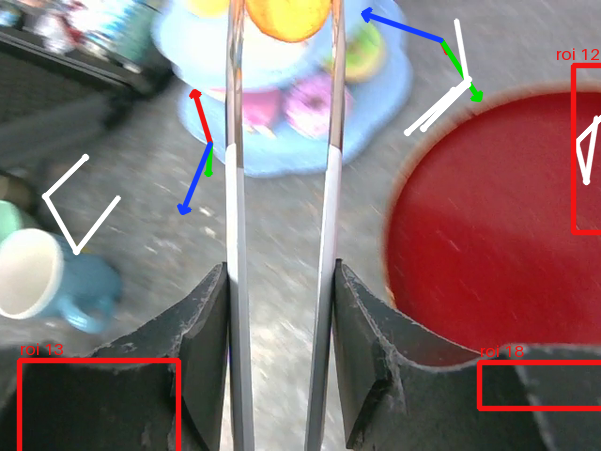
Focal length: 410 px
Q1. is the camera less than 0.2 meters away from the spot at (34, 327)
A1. No.

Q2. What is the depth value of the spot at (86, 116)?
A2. 0.421 meters.

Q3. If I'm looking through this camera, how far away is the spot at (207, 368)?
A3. 0.091 meters.

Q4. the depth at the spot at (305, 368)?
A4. 0.378 meters.

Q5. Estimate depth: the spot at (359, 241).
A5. 0.398 meters.

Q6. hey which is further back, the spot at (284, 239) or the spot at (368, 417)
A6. The spot at (284, 239).

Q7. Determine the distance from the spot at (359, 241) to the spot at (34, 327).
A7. 0.391 meters.

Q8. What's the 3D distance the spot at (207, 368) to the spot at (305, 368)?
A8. 0.305 meters.

